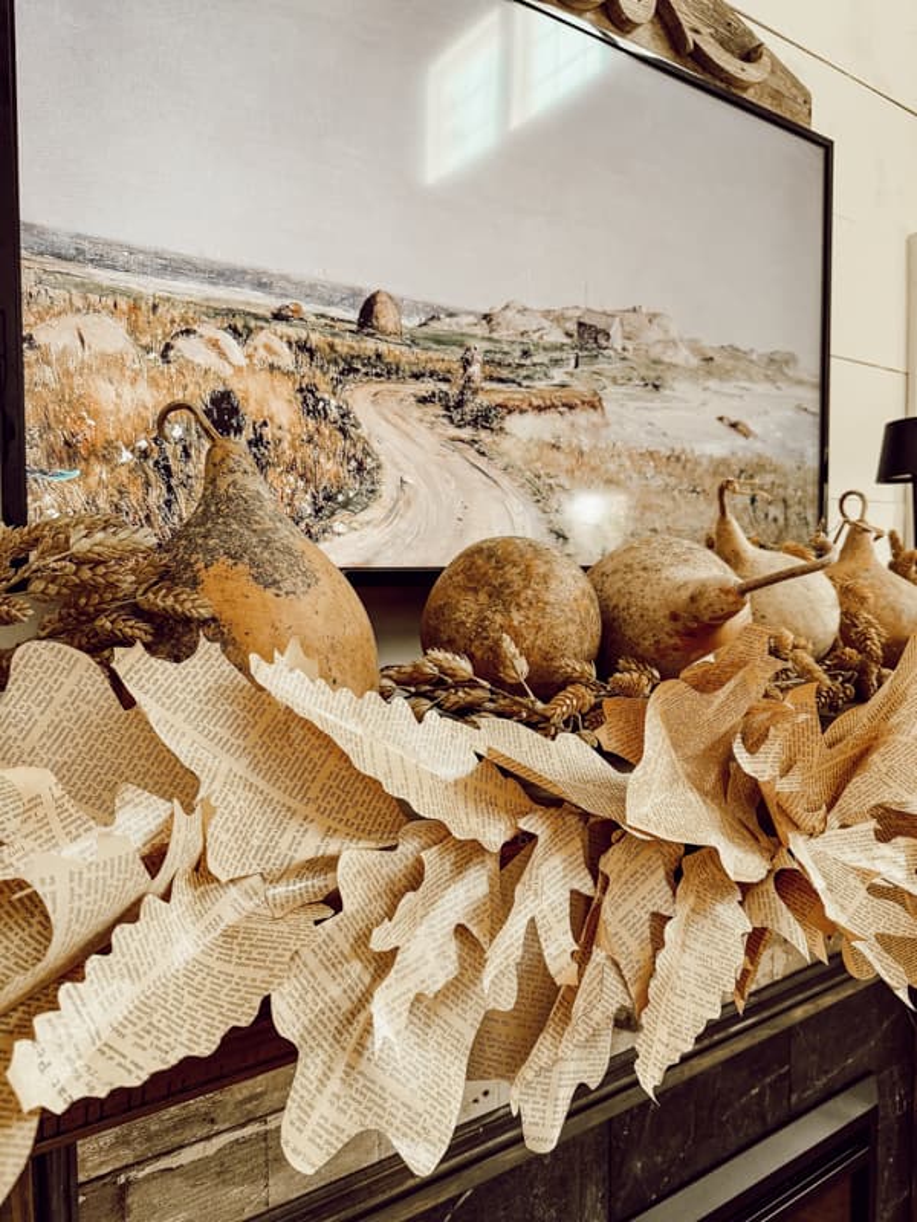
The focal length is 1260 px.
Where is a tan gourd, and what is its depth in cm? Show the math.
Location: (265, 573)
Endpoints: (158, 420), (359, 692)
Size in the image = √((359 - 158)² + (692 - 420)²) = 338 px
Real size ≈ 21.0 cm
Distance from the camera = focal length · real size / size in the image = 1260 · 21.0 / 338 = 78.3 cm
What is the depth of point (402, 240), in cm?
113.1
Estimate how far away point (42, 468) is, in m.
0.922
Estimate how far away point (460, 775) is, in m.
0.712
